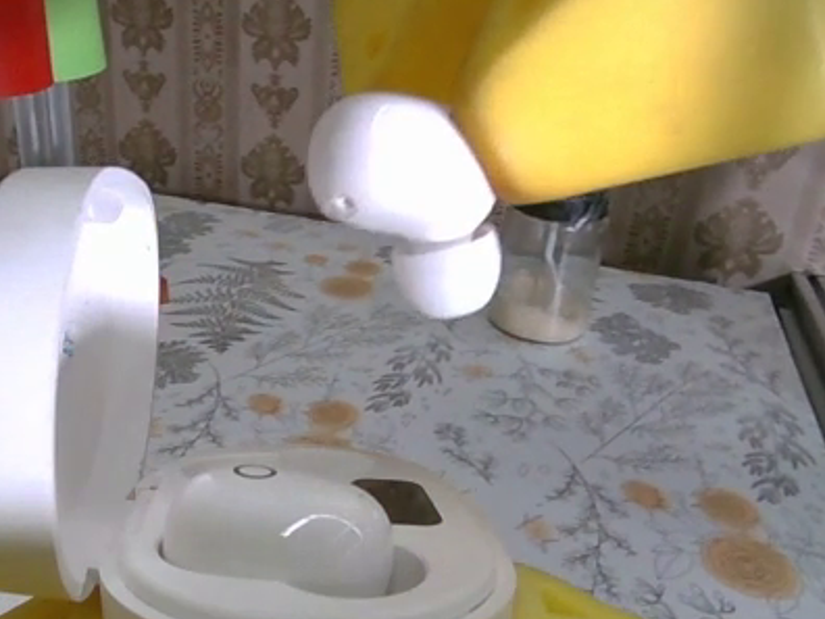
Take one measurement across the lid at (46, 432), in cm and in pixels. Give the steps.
Real size ≈ 3.5 cm
Opposite edges: (32, 595), (69, 169)
Apparent size = √((69 − 32)² + (595 − 169)²) = 428 px
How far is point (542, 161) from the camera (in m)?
0.082
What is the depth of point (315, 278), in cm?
62.6
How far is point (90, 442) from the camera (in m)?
0.088
